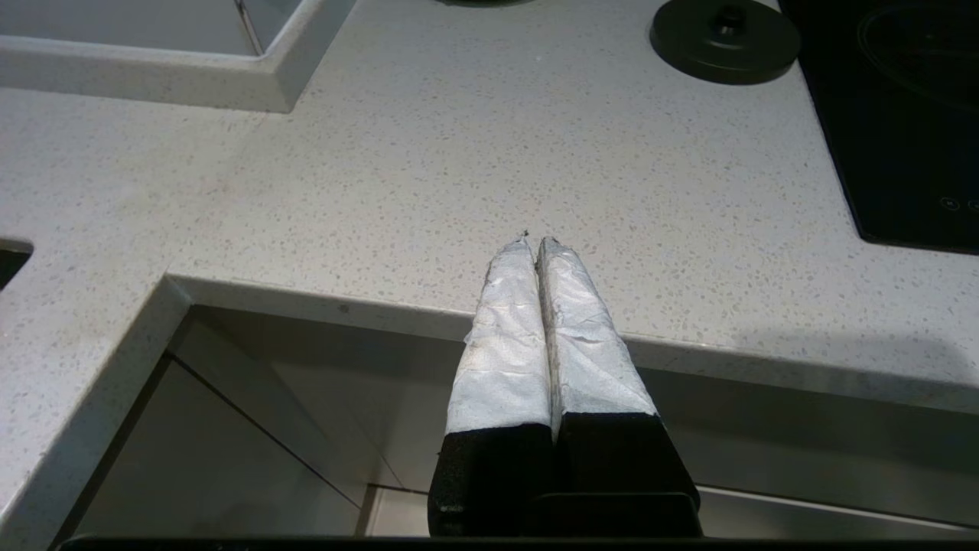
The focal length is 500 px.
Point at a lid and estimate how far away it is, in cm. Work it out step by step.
Pixel: (725, 40)
Opposite edges: (651, 42), (800, 42)
Apparent size = 800 - 651 = 149 px
Real size ≈ 14.2 cm
Depth = focal length * real size / apparent size = 500 * 14.2 / 149 = 47.7 cm
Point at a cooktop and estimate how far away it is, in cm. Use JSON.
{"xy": [889, 56], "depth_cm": 47.7}
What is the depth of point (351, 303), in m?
0.34
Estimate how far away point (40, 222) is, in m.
0.37
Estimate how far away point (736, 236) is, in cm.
36.1
